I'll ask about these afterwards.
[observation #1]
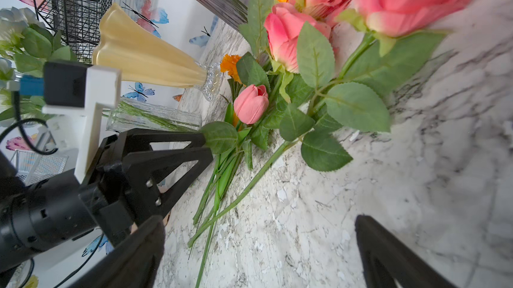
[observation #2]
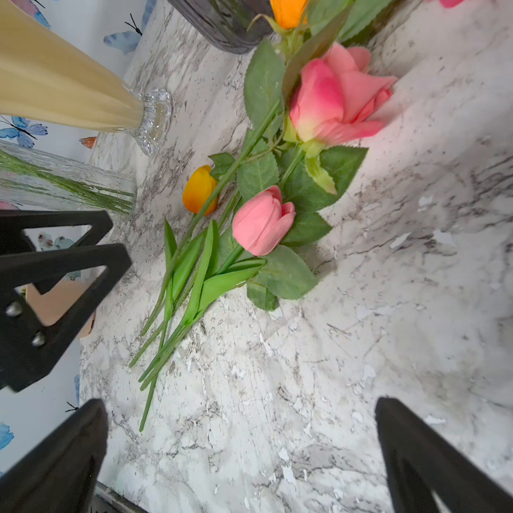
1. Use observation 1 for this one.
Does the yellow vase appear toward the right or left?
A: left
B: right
A: left
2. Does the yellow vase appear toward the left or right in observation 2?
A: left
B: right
A: left
